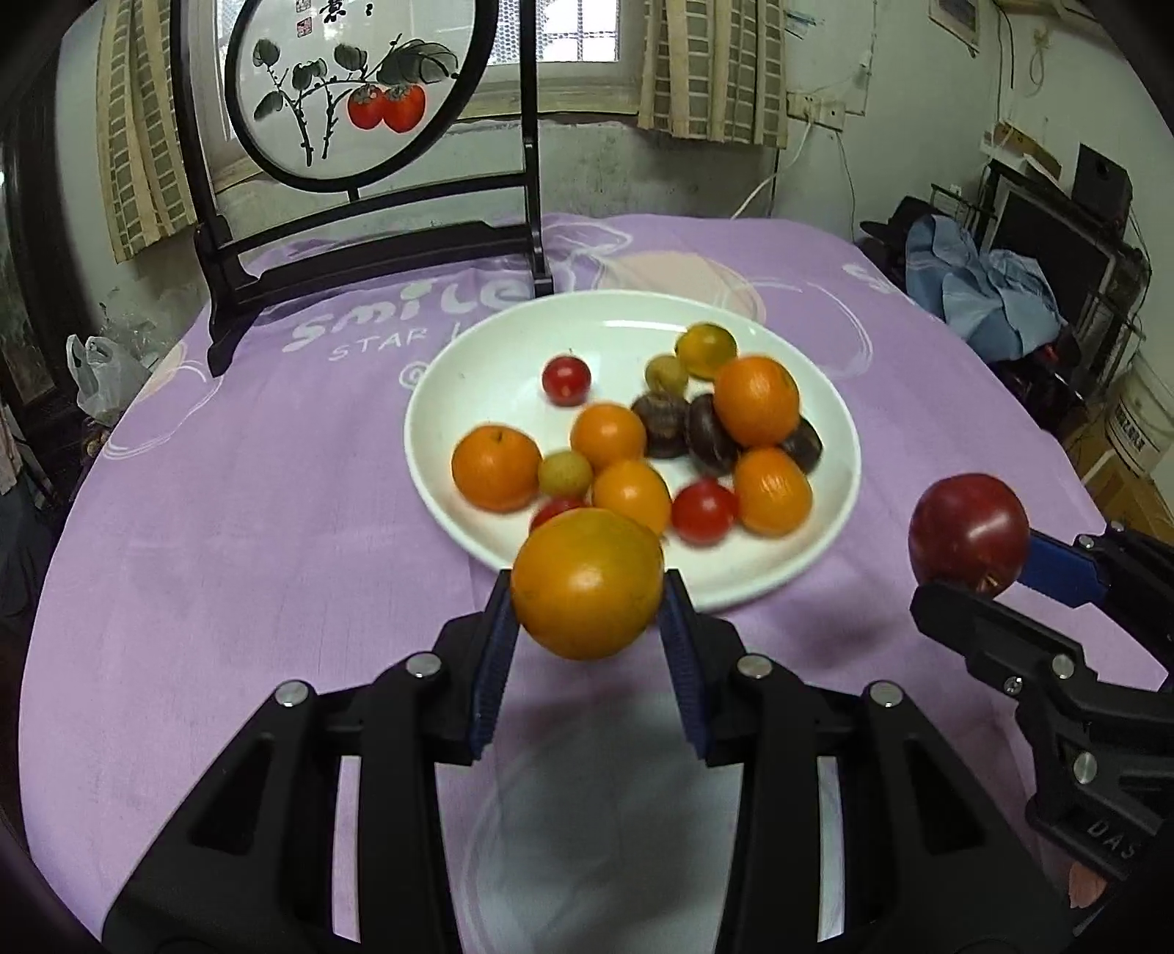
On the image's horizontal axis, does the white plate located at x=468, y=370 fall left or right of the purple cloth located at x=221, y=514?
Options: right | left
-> right
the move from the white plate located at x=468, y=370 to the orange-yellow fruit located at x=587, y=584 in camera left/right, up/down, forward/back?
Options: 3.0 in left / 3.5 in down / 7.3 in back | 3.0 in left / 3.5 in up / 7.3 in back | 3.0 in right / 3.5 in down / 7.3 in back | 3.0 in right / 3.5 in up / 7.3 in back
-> 3.0 in right / 3.5 in down / 7.3 in back
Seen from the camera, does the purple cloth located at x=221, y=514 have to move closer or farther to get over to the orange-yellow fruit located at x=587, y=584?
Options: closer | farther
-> closer
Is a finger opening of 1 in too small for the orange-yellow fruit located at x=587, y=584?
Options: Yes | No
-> Yes
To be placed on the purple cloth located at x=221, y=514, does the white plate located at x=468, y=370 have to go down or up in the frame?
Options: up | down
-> down
